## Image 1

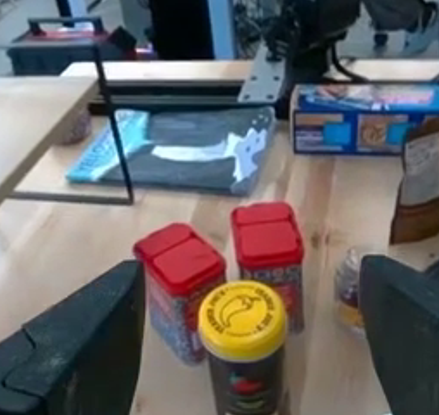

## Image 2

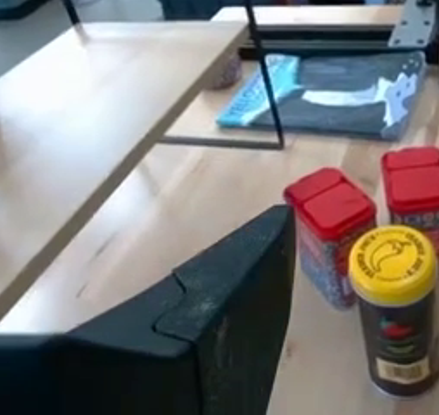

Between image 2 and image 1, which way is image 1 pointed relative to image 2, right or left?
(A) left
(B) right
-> B
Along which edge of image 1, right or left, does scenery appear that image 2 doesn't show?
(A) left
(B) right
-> B
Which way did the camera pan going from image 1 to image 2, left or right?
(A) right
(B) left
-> B
